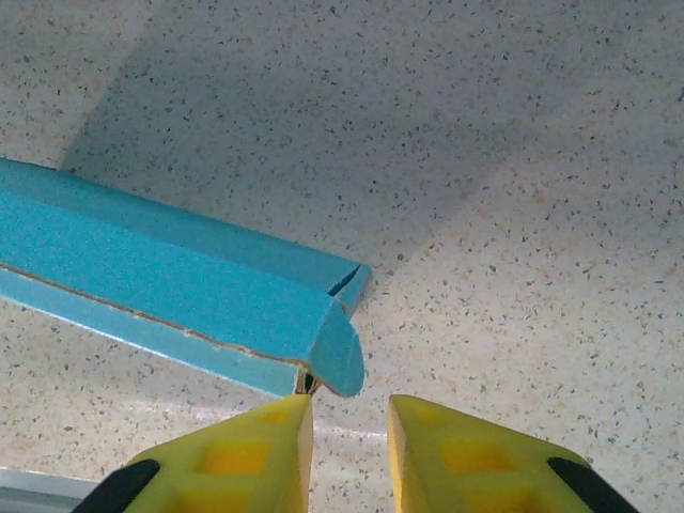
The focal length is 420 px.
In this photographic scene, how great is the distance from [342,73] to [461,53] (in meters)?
0.066

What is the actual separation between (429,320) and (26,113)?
0.273 metres

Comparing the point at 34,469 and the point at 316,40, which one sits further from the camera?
the point at 34,469

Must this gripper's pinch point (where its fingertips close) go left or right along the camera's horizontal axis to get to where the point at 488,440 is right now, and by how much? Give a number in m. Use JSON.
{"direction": "right", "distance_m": 0.023}

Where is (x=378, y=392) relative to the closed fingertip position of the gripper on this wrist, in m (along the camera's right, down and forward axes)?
(0.018, 0.039, 0.142)

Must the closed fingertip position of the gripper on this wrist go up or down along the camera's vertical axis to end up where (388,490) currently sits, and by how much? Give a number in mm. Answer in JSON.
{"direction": "down", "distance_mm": 95}

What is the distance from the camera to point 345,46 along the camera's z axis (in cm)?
23.4

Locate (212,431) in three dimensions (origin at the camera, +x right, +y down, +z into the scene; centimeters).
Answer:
(-2.3, 3.0, 7.2)

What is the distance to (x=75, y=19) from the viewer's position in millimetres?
250

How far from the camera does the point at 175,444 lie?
0.068 meters

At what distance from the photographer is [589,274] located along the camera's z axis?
22.3cm

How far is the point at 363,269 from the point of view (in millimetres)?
232

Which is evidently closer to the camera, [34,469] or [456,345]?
[456,345]

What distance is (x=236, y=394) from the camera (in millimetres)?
243

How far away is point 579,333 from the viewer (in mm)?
223

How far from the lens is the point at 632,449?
0.727ft

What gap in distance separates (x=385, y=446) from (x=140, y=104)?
9.65 inches

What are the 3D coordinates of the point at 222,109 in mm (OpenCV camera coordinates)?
(-70, -88, 242)

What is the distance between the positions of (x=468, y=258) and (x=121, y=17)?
0.813 feet

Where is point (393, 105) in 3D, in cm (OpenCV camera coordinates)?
(2.8, -8.6, 23.2)

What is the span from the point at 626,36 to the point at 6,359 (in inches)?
15.92

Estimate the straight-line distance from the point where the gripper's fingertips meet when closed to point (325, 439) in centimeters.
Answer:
16.1

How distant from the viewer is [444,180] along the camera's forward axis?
0.230 meters

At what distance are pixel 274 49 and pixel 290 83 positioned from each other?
2.2cm
